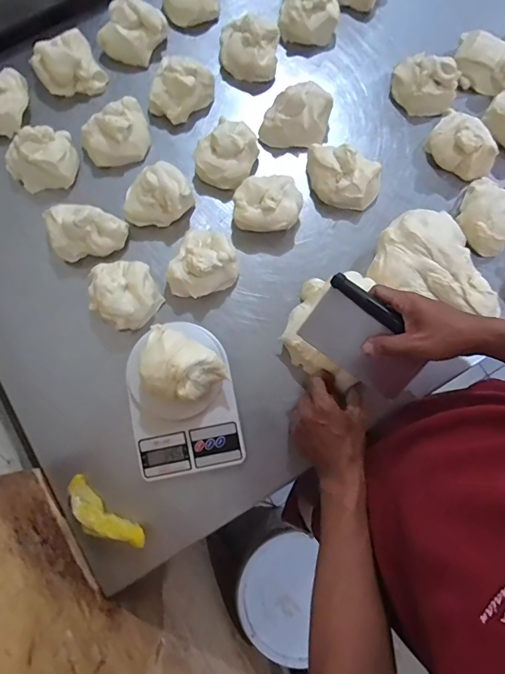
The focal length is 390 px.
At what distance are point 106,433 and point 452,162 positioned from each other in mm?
717

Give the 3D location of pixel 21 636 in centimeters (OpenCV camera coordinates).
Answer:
(-22.7, 29.4, 37.8)

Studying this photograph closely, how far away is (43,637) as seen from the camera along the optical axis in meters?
0.403

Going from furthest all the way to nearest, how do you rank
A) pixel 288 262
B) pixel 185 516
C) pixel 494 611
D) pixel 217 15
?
pixel 217 15
pixel 288 262
pixel 185 516
pixel 494 611

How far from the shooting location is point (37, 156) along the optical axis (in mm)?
609

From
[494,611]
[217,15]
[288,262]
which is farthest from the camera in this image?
[217,15]

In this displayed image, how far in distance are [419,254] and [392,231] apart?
51 mm

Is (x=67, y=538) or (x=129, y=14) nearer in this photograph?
(x=67, y=538)

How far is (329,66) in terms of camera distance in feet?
2.316

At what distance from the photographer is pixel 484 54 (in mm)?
669

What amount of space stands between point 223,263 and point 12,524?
0.421 m

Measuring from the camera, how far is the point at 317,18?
67.8 cm

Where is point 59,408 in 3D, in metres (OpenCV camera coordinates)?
(-0.313, 0.116, 0.630)

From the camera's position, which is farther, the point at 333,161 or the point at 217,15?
the point at 217,15

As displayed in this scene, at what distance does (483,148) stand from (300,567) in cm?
95.6

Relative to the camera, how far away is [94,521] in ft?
1.718

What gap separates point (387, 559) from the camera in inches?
15.11

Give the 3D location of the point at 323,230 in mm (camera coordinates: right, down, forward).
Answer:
(113, -171, 634)

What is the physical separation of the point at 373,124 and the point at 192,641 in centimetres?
96.4

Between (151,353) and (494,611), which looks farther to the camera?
(151,353)

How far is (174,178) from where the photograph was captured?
0.606 meters

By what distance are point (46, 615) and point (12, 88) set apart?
0.773m

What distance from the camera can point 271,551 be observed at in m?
0.977
